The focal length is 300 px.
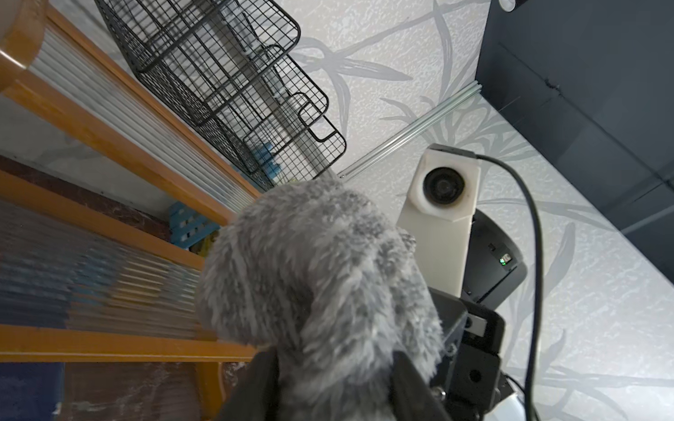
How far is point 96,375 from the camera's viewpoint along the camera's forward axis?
0.396 metres

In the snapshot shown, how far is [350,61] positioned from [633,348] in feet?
2.930

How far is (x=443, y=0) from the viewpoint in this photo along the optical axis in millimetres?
661

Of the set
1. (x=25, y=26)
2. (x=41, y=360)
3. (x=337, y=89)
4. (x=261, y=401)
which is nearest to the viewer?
(x=261, y=401)

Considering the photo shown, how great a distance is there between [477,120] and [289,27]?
27.98 inches

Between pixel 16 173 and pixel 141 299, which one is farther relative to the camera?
pixel 16 173

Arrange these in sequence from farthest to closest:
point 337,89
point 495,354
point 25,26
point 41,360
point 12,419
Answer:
point 337,89, point 12,419, point 41,360, point 495,354, point 25,26

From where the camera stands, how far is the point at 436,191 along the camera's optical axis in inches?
6.96

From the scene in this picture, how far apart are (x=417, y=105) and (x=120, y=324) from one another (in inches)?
34.92

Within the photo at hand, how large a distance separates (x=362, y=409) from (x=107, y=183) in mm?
692

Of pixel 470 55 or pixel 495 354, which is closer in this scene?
pixel 495 354

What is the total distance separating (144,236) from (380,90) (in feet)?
2.125

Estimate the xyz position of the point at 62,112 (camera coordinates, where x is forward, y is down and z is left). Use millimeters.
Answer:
(145, -46, 136)

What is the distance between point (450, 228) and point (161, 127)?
23.6 cm

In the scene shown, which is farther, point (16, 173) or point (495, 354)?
point (16, 173)

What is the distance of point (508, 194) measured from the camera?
896 millimetres

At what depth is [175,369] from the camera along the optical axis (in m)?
0.519

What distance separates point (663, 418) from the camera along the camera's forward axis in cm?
68.9

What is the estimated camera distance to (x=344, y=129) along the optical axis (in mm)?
849

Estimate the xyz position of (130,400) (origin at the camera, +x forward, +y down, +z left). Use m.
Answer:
(0.422, 0.243, 0.283)

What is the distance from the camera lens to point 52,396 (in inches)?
11.90

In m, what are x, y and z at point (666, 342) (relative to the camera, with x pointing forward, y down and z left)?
(0.716, 0.276, -0.740)

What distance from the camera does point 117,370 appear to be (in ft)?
1.395
